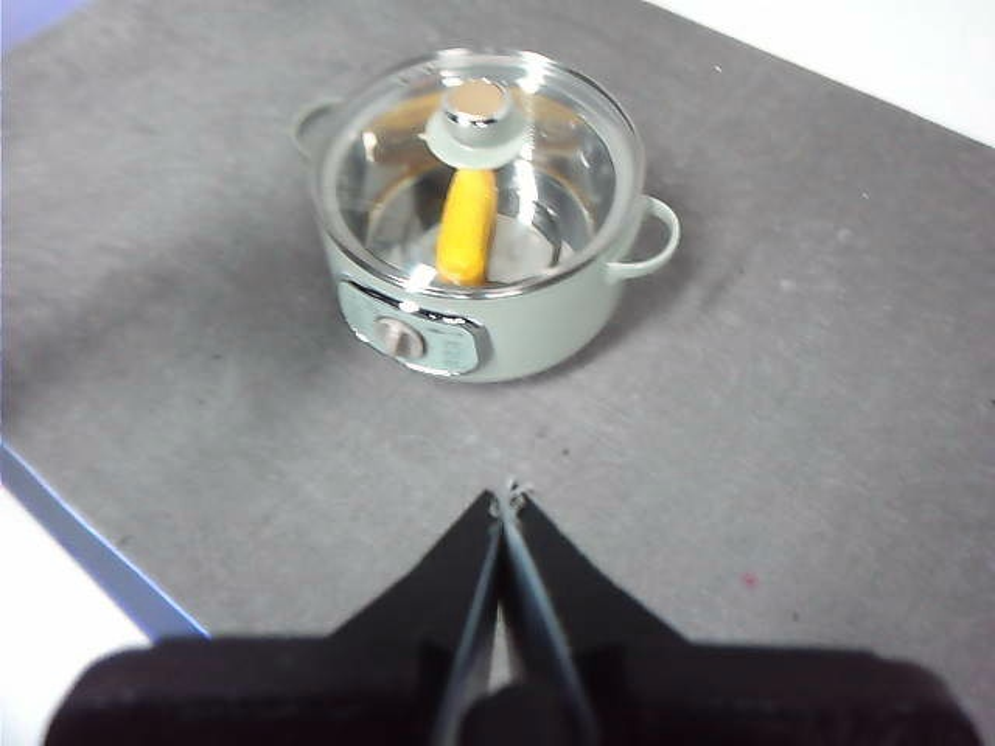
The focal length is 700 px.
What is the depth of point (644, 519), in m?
0.517
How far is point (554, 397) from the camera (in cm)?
56.5
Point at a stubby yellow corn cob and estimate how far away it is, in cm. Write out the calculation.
Location: (460, 247)
Opposite edges: (441, 222), (492, 230)
Span in pixels = √((492 - 441)² + (230 - 222)²) = 52 px
Real span ≈ 4.0 cm
Distance from the camera = focal length × real span / span in pixels = 700 × 4.0 / 52 = 53.8 cm
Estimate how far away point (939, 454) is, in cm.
54.1
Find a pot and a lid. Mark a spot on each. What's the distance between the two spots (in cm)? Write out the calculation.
Pot: at (516, 120), depth ≈ 45.5 cm
Lid: at (485, 140), depth ≈ 45.0 cm
Difference in the image plane ≈ 2.5 cm
Depth difference = 45.5 - 45.0 = 0.5 cm
Straight-line distance = √(difference in the image plane² + depth difference²) = √(2.5² + 0.5²) = 2.5 cm
